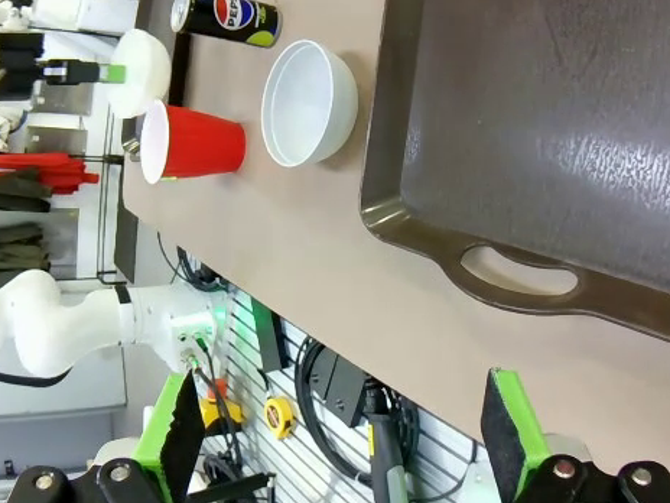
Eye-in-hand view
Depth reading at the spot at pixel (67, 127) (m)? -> 3.38 m
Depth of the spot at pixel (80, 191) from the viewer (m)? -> 3.55 m
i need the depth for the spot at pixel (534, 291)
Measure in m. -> 0.31 m
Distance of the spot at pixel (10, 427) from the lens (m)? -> 3.78 m
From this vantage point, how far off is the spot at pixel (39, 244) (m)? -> 3.45 m
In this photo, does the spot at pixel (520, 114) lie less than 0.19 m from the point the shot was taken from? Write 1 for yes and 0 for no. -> 0
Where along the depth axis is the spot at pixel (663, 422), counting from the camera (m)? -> 0.25 m
